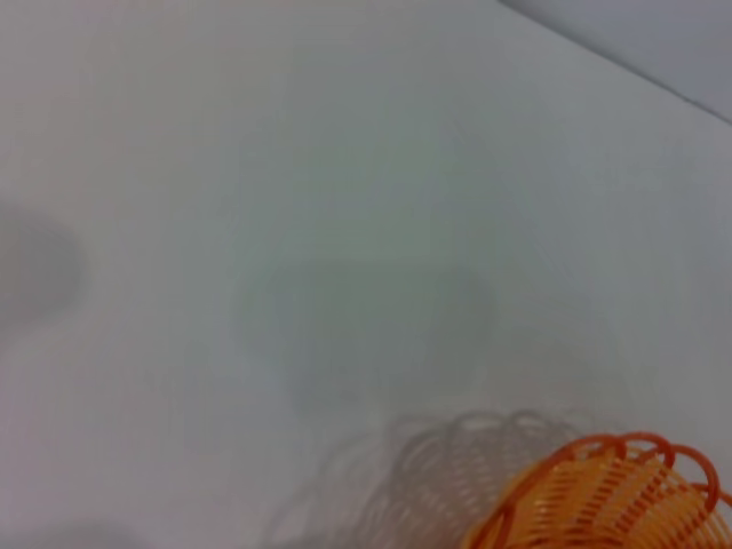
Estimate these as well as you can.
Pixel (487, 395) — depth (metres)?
0.279 meters
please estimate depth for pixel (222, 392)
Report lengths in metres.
0.207 meters
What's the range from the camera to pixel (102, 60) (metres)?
0.216 meters
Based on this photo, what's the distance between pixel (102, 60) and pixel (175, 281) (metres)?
0.073 meters
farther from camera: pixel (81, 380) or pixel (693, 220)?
pixel (693, 220)
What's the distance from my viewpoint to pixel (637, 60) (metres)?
0.454 meters
